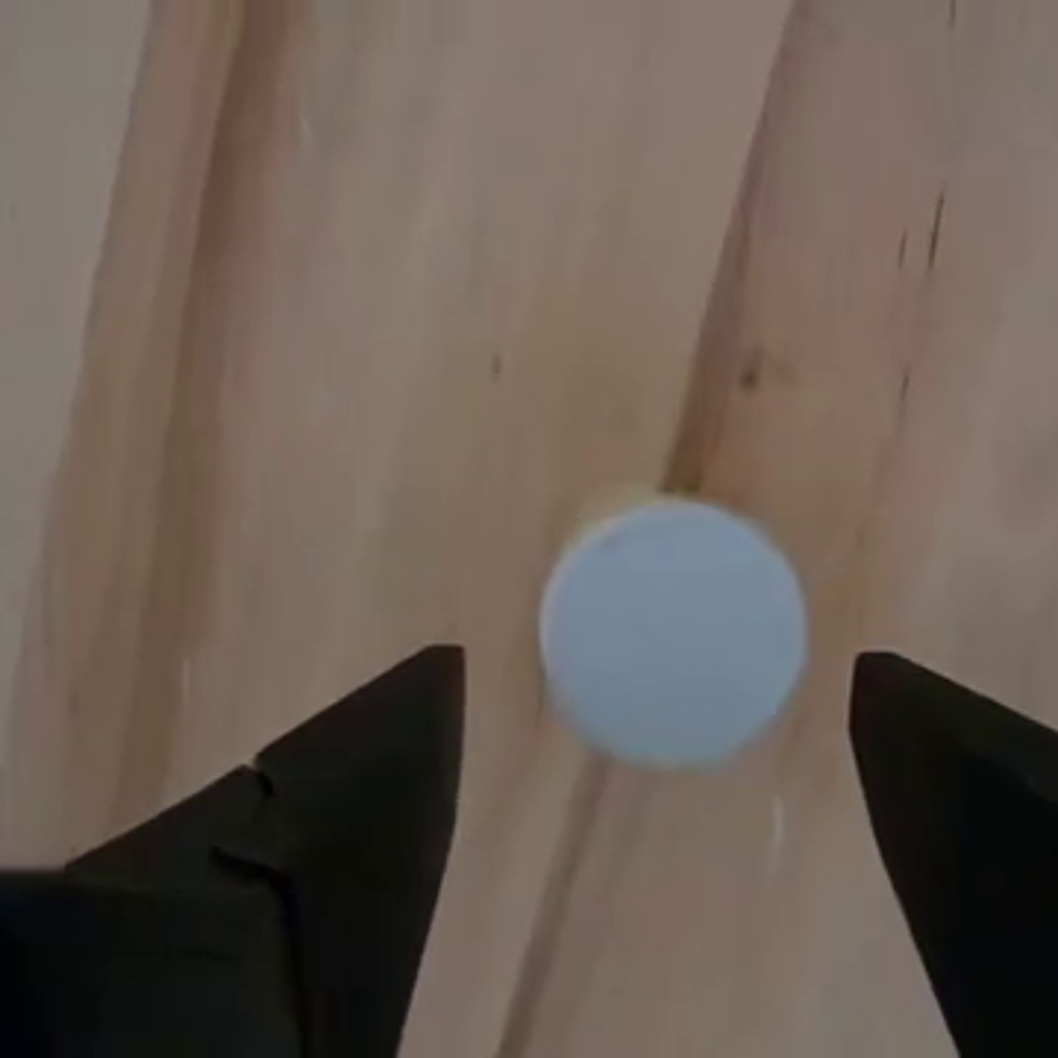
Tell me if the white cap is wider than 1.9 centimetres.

Yes

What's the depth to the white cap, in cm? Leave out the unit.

10.5

